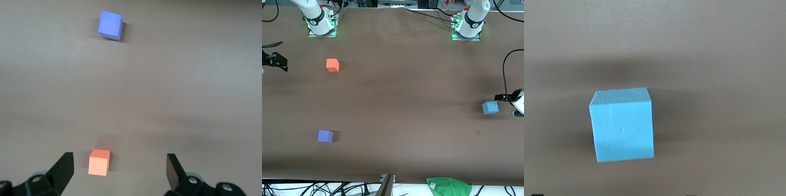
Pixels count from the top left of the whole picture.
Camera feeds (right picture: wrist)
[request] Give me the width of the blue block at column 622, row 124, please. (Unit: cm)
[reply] My estimate is 6.0cm.
